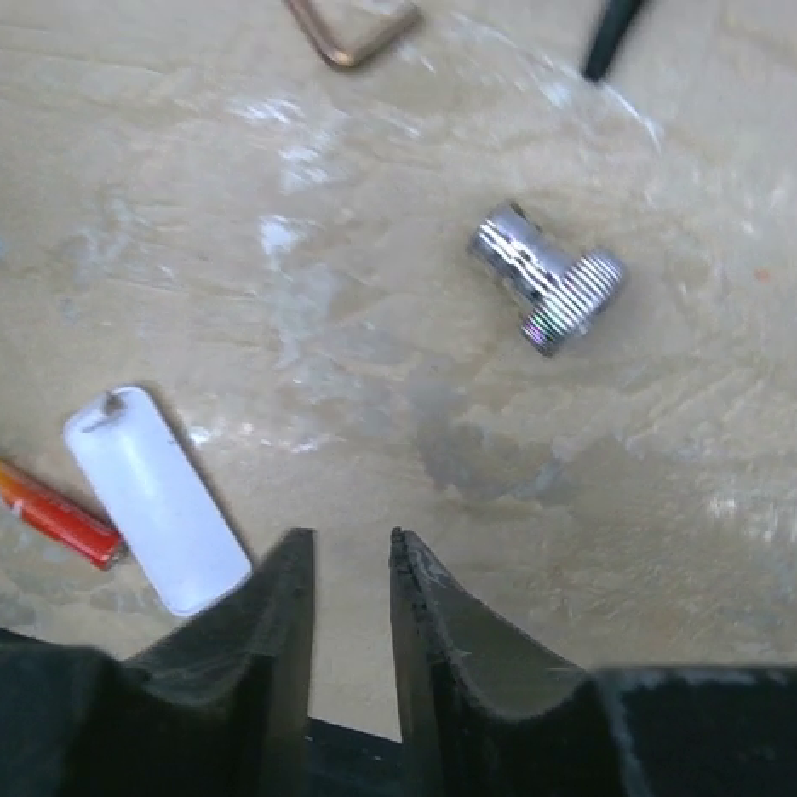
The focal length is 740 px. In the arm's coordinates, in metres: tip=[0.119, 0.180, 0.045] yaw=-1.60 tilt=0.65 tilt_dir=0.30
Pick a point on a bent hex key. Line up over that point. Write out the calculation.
Bent hex key: pixel (348, 57)
Going straight down, the gripper lands at: (387, 499)
Gap right in the picture ~ -0.008 m
Gap up in the picture ~ 0.099 m
Picture right, in the arm's axes = (cos(yaw), sin(yaw)) = (cos(-1.60), sin(-1.60)) = (-0.029, -1.000)
Picture up, in the arm's axes = (-sin(yaw), cos(yaw)) = (1.000, -0.029)
Move = gap right * picture right + gap up * picture up = -0.008 * (-0.029, -1.000) + 0.099 * (1.000, -0.029) = (0.099, 0.005) m
Target = tip + move = (0.119, 0.180) + (0.099, 0.005) = (0.218, 0.185) m
Length of the move = sqrt(0.099**2 + 0.005**2) = 0.099 m
Lined up before the move (within 0.02 m)? 0.099 >= 0.02, so no
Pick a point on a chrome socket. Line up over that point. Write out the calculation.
Chrome socket: pixel (549, 278)
Going straight down, the gripper lands at: (387, 499)
Gap right in the picture ~ 0.035 m
Gap up in the picture ~ 0.053 m
Picture right, in the arm's axes = (cos(yaw), sin(yaw)) = (cos(-1.60), sin(-1.60)) = (-0.029, -1.000)
Picture up, in the arm's axes = (-sin(yaw), cos(yaw)) = (1.000, -0.029)
Move = gap right * picture right + gap up * picture up = 0.035 * (-0.029, -1.000) + 0.053 * (1.000, -0.029) = (0.052, -0.037) m
Target = tip + move = (0.119, 0.180) + (0.052, -0.037) = (0.171, 0.143) m
Length of the move = sqrt(0.052**2 + (-0.037)**2) = 0.064 m
Lined up before the move (within 0.02 m)? 0.064 >= 0.02, so no
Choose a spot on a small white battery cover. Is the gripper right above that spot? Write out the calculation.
Small white battery cover: pixel (157, 498)
Going straight down, the gripper lands at: (387, 499)
Gap right in the picture ~ -0.060 m
Gap up in the picture ~ -0.003 m
Picture right, in the arm's axes = (cos(yaw), sin(yaw)) = (cos(-1.60), sin(-1.60)) = (-0.029, -1.000)
Picture up, in the arm's axes = (-sin(yaw), cos(yaw)) = (1.000, -0.029)
Move = gap right * picture right + gap up * picture up = -0.060 * (-0.029, -1.000) + (-0.003) * (1.000, -0.029) = (-0.001, 0.060) m
Target = tip + move = (0.119, 0.180) + (-0.001, 0.060) = (0.118, 0.240) m
Length of the move = sqrt((-0.001)**2 + 0.060**2) = 0.060 m
Lined up (within 0.02 m)? 0.060 >= 0.02, so no
